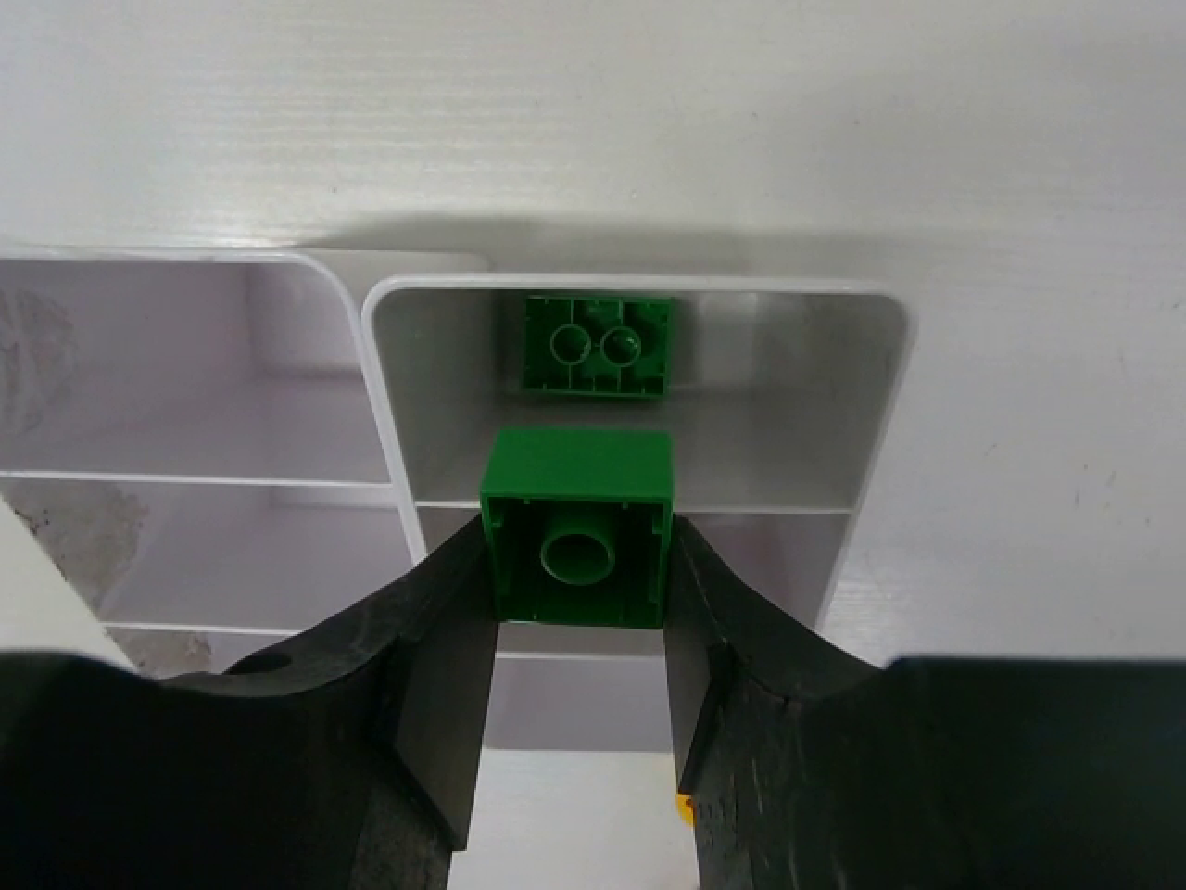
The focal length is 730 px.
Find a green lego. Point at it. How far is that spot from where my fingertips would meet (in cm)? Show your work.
Where the fingertips would meet: at (580, 533), depth ≈ 14.9 cm
Green lego: at (575, 499), depth ≈ 12.6 cm
Ahead = object depth - fingertip depth = 12.6 - 14.9 = -2.3 cm
Right of the fingertips ≈ 0.0 cm
Down from the fingertips ≈ -0.9 cm
Straight-line distance = √(ahead² + right² + down²) = √((-2.3)² + 0.0² + (-0.9)²) = 2.5 cm
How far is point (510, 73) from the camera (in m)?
0.236
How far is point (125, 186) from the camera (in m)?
0.249
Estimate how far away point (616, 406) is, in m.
0.235
